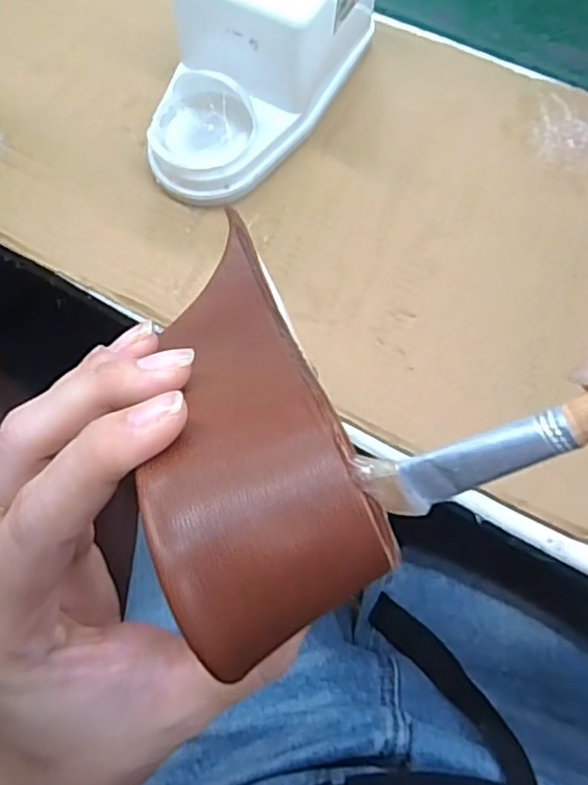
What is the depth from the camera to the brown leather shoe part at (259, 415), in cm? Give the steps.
Opposite edges: (226, 212), (396, 562)
True size across the line of sight ≈ 11.7 cm
Size in the image = sqrt((396 - 226)^2 + (562 - 212)^2) = 389 px
Focal length ≈ 630 px
Distance = focal length * true size / size in the image = 630 * 11.7 / 389 = 18.9 cm
